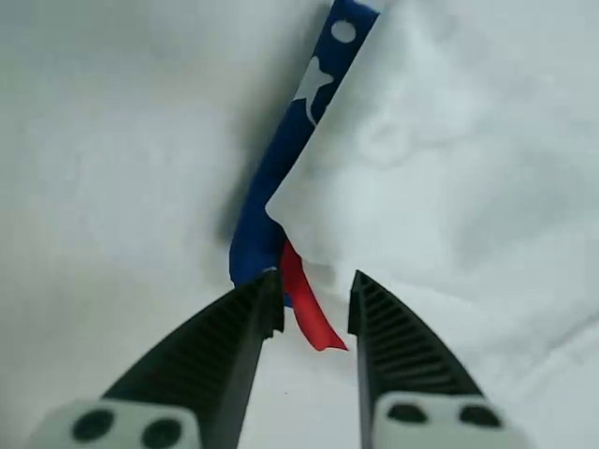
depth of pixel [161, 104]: 8 inches.
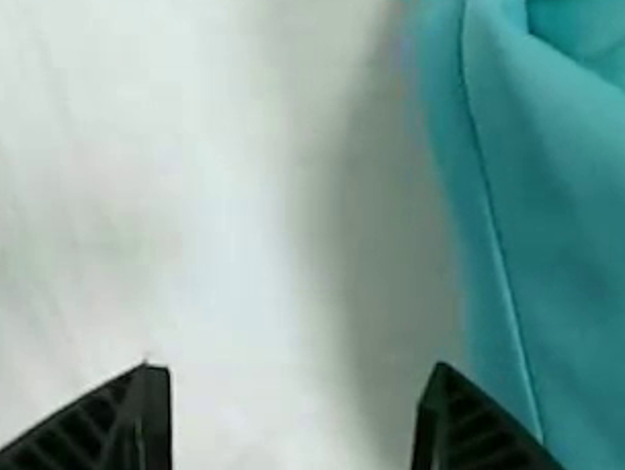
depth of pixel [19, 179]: 7 inches.
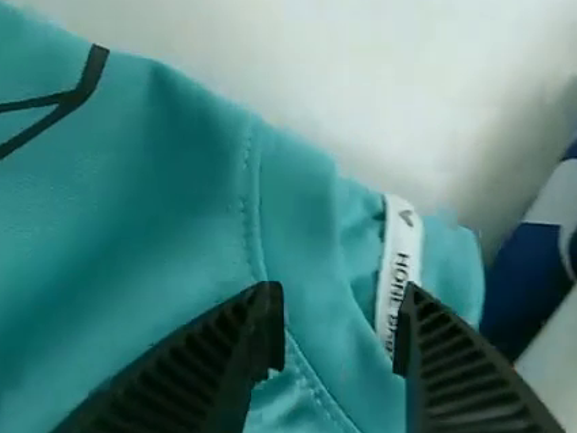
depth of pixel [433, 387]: 4 inches.
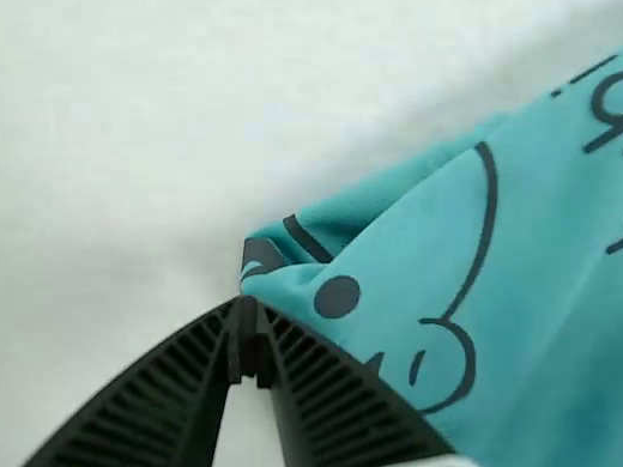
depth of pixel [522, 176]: 6 inches.
